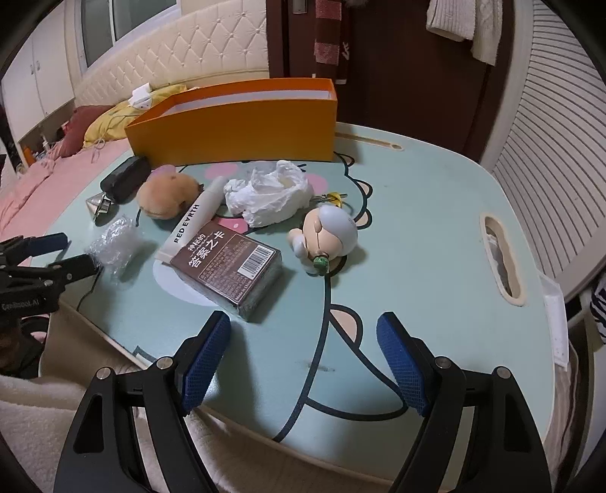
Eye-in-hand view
1. Hey, can you tell me if the small figurine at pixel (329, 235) is wider than 6.6 cm? True or false?
False.
2. From the small figurine at pixel (329, 235), in which camera directions and by how much does the white tube at pixel (203, 209) lie? Left/right, up/down, forward/back please. Give it in centimeters. A rough figure will do.
Left by 9 cm, up by 2 cm, forward by 3 cm.
3. Is the brown card box at pixel (232, 269) positioned on the right or on the left of the small figurine, as seen in the image?
Left.
4. I need the image direction: is the plush toy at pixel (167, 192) up or down from the orange box at pixel (266, 118) in this shot?
Down.
5. Direction in the image for moving the plush toy to the brown card box at pixel (232, 269)? Answer up or down.
Down.
